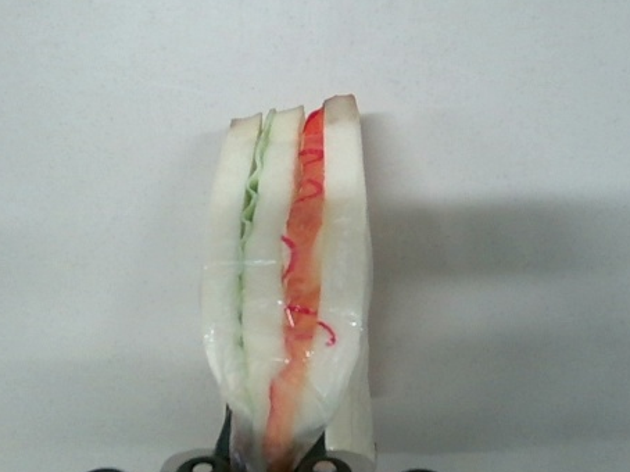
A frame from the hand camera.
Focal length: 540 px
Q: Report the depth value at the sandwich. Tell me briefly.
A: About 0.145 meters from the camera.
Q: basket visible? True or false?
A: false
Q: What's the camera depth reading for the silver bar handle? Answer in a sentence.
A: There isn't a silver bar handle in this view.
